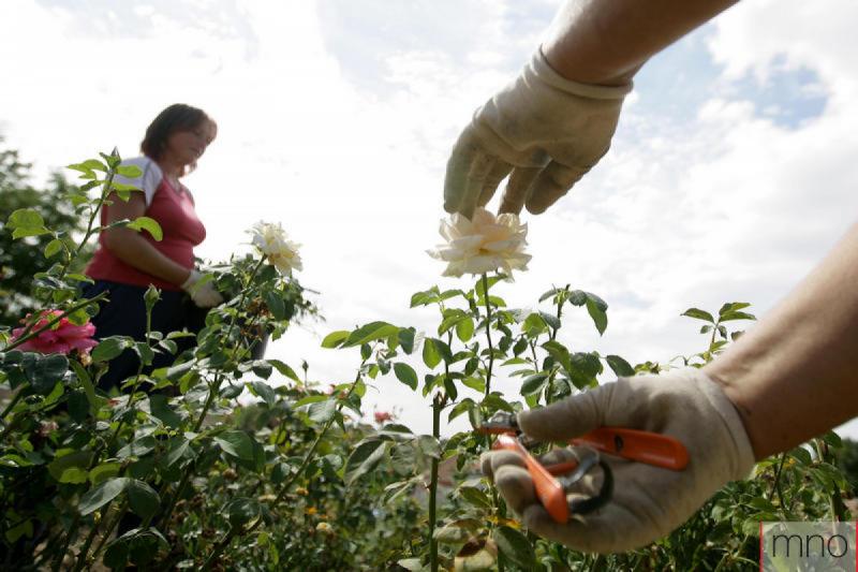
Judging by the image, how wide do you think the pruning shears @ column 578, row 469 is, in centimetres? Round it. Digits only. 6
Could you tell me whether the orange shear handle @ column 637, row 446 would fit into a gap 0.93 centimeters wide? Answer yes or no. no
What width must the gripper clear to close on the white gardening glove @ column 634, row 480, in centimetres? Round it. Digits only. 12
